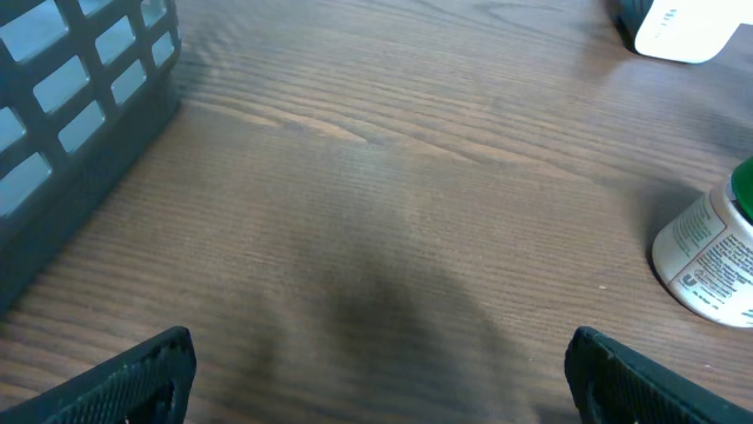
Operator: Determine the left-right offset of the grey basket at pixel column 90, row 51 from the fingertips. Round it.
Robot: left by 12 centimeters
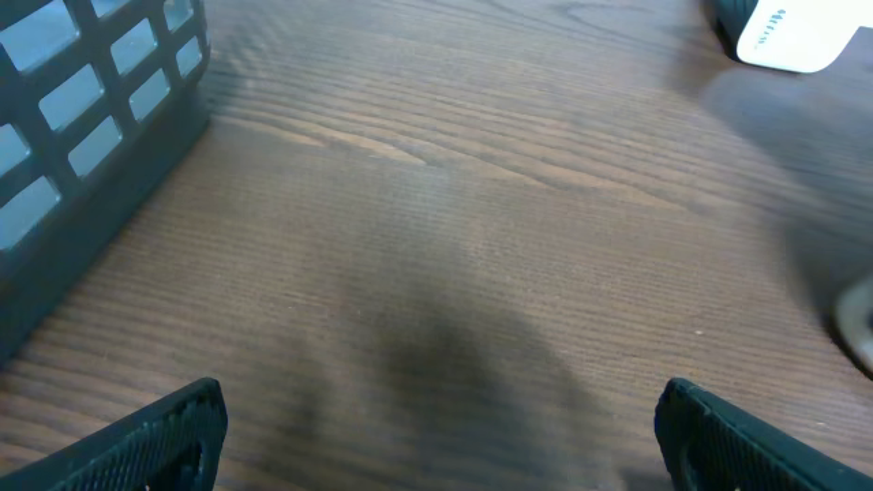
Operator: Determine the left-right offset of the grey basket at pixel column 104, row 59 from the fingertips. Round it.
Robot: left by 12 centimeters
